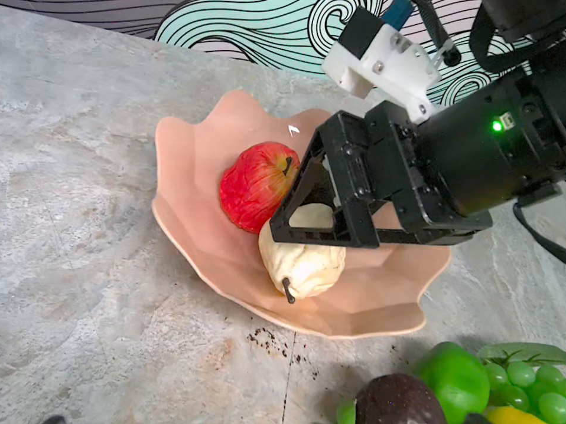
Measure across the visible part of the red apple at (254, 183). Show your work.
Physical size ≈ 7.1 cm
Edge pixels: (230, 220), (282, 144)
Size in the image = √((282 - 230)² + (220 - 144)²) = 92 px
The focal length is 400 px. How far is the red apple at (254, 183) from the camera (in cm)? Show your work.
Distance from the camera = focal length × physical size / size in the image = 400 × 7.1 / 92 = 30.9 cm
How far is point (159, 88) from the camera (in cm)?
47.2
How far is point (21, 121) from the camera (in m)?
0.363
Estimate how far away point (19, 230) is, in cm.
29.0
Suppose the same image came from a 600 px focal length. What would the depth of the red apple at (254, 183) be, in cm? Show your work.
Distance from the camera = focal length × physical size / size in the image = 600 × 7.1 / 92 = 46.3 cm
